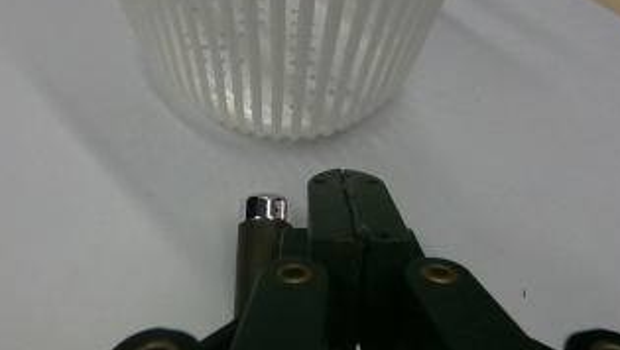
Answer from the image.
### Using depth, how far is the spot at column 132, row 189 from the basket @ column 284, row 34, in centimeters? A rough figure will do.
Roughly 9 centimeters.

### Can you tell how far the spot at column 103, row 73 is from the camera, in centimeters? A rough figure will do.
Roughly 19 centimeters.

### how far the spot at column 160, row 256 from the spot at column 282, row 8
[centimeters] A rough figure will do.
Roughly 10 centimeters.

